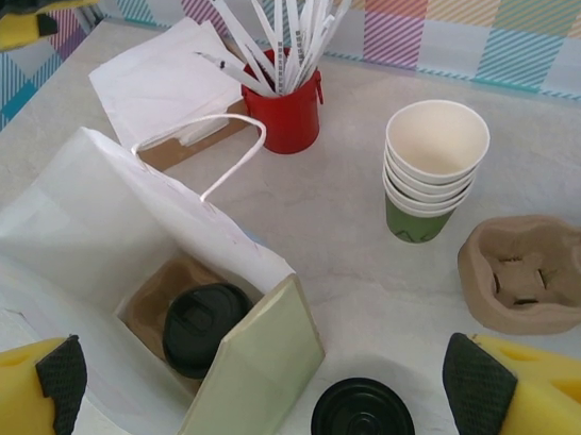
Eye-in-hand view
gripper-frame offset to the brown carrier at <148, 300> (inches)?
Left: 5.2 in / down: 9.9 in / forward: 12.7 in
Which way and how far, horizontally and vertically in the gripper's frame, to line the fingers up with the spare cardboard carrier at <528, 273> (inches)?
Right: 10.7 in / down: 7.1 in
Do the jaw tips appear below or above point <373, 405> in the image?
Above
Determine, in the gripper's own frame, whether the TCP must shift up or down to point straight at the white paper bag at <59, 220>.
Down
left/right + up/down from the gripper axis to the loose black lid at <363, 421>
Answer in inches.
Right: 3.8 in / down: 11.1 in
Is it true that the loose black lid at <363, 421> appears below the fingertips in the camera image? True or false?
True
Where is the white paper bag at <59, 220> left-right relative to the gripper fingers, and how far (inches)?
Left: 6.5 in
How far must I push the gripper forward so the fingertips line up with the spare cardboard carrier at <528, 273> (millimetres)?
277 mm
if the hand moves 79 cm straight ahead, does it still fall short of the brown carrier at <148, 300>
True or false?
False
